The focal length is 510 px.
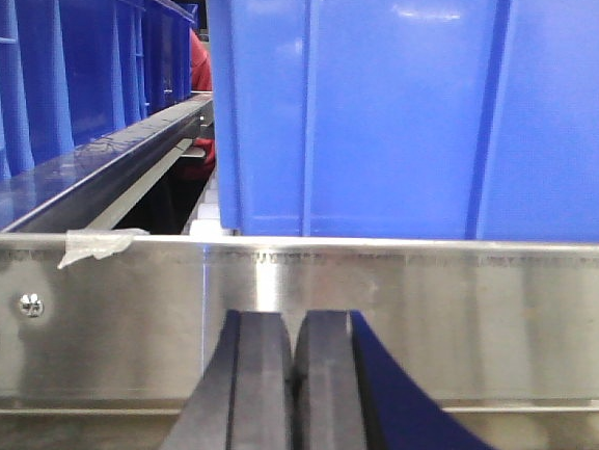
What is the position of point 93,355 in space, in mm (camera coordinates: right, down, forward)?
(-82, 52, 209)

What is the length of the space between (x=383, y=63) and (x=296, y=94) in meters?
0.038

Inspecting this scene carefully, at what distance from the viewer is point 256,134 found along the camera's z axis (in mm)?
220

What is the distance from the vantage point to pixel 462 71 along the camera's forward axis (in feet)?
0.716

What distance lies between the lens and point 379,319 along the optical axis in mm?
218

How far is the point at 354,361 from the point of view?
0.312 ft

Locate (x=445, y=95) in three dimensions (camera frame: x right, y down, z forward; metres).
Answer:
(0.063, -0.056, 0.221)

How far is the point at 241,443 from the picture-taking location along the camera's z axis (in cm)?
7.6

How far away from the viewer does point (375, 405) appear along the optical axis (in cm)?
8.0

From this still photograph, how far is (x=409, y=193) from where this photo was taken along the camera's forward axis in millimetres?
231

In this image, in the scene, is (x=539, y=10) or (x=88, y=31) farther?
(x=88, y=31)

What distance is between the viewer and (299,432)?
3.15 inches

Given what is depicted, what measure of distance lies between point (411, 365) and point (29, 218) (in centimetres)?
18.3

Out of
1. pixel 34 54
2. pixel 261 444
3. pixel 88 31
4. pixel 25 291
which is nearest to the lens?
pixel 261 444

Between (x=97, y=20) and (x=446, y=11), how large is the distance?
0.314 m

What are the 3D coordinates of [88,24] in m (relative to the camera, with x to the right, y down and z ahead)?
(-0.164, -0.156, 0.398)

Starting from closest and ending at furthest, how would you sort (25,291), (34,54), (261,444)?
(261,444) → (25,291) → (34,54)

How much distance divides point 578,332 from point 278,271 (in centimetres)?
13.0

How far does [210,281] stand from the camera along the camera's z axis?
8.31 inches

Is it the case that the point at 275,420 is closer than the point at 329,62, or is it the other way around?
the point at 275,420

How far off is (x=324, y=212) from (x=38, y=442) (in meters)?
0.152

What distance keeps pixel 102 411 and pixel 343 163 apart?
14.5 cm

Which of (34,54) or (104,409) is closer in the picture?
(104,409)
